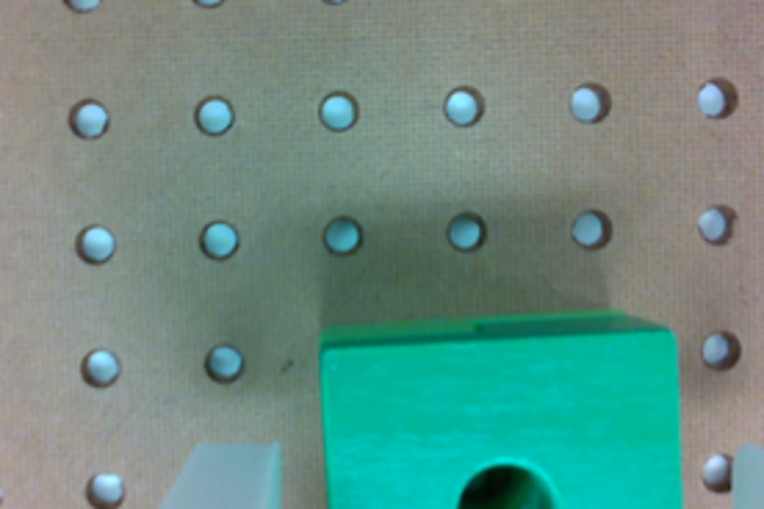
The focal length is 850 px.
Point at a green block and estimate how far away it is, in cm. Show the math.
Pixel: (510, 443)
Opposite edges: (325, 443), (679, 443)
Size in pixels = 679 - 325 = 354 px
Actual size ~ 5.7 cm
Depth = focal length * actual size / size in pixels = 850 * 5.7 / 354 = 13.7 cm
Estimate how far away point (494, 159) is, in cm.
17.2
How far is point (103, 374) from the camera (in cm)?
17.5
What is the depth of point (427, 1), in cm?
17.0
